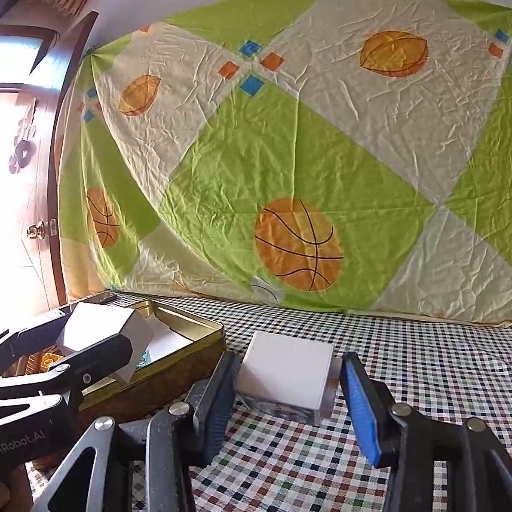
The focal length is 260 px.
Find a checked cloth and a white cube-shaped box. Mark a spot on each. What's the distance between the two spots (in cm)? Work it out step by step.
Checked cloth: pixel (310, 493), depth ≈ 14.8 cm
White cube-shaped box: pixel (288, 376), depth ≈ 10.4 cm
Difference in the image plane ≈ 11.2 cm
Depth difference = 14.8 − 10.4 = 4.4 cm
Total distance = √(difference in the image plane² + depth difference²) = √(11.2² + 4.4²) = 12.0 cm
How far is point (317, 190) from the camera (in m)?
0.41
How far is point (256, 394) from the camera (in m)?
0.10
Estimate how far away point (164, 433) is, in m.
0.06
